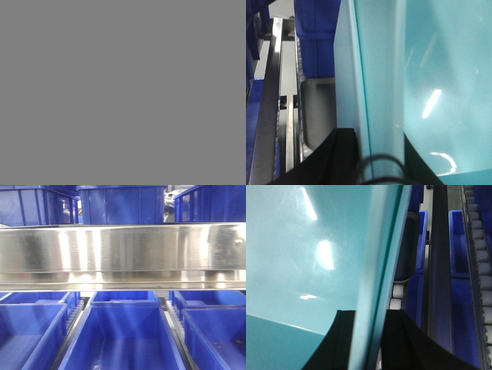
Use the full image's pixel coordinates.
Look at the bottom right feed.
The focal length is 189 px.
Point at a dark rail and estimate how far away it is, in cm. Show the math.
Pixel: (440, 262)
Edge pixels: (429, 269), (449, 268)
Apparent size = sqrt((449 - 429)^2 + (269 - 268)^2) = 20 px
Actual size ≈ 3.9 cm
Depth = focal length * actual size / apparent size = 189 * 3.9 / 20 = 36.9 cm
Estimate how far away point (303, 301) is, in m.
0.22
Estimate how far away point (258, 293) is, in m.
0.22
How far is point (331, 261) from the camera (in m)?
0.20
